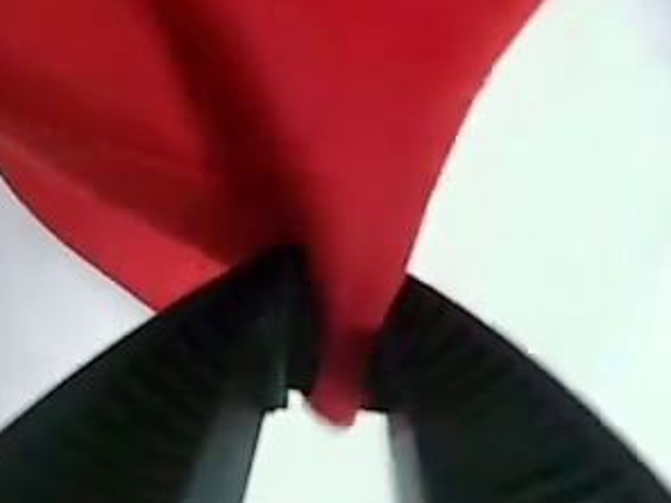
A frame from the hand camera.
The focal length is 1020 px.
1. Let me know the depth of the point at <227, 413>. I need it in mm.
About 107 mm.
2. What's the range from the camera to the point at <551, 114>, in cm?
About 17.6 cm.
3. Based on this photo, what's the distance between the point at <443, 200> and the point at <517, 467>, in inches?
About 3.5 in.
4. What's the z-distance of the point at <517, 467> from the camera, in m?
About 0.096 m.
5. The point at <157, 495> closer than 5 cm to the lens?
No.
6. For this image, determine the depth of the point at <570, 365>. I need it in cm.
About 19.3 cm.
